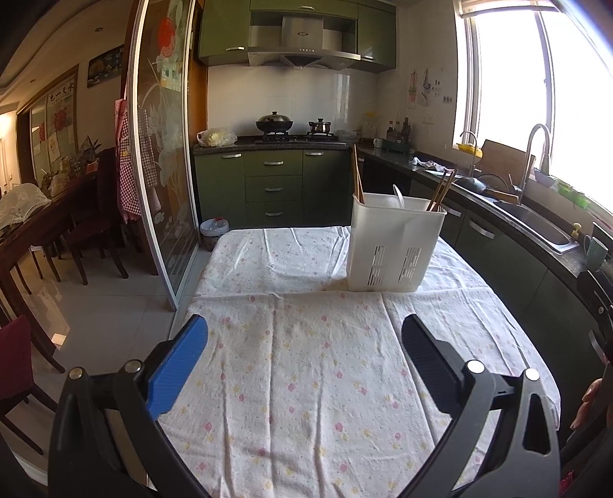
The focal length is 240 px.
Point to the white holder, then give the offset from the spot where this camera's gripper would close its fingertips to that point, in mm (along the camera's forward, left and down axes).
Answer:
[394,245], offset (208, -137, -45)

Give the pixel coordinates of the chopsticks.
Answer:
[358,180]

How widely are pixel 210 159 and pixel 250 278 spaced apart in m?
1.594

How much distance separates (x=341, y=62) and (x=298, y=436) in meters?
2.402

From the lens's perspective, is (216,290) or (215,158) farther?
(215,158)

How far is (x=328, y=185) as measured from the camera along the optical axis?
1962mm

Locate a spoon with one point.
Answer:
(398,193)

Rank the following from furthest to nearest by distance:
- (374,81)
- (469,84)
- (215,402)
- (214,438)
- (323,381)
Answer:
(374,81) → (469,84) → (323,381) → (215,402) → (214,438)

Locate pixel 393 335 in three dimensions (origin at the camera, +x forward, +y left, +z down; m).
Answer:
(0.313, -0.131, 0.122)

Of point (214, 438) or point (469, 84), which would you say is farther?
point (469, 84)

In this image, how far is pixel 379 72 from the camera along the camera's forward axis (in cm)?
183.7

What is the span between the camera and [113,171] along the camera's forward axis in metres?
1.077

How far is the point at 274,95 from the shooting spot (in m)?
1.922

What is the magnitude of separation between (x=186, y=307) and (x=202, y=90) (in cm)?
190.0

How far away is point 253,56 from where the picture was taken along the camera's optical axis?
1427mm

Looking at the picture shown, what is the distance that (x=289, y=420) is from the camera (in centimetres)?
20.6

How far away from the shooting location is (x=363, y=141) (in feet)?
7.242

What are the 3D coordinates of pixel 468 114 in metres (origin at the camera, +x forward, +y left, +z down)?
(1.171, -1.184, -0.989)

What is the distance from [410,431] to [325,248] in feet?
1.311

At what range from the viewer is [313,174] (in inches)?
74.05
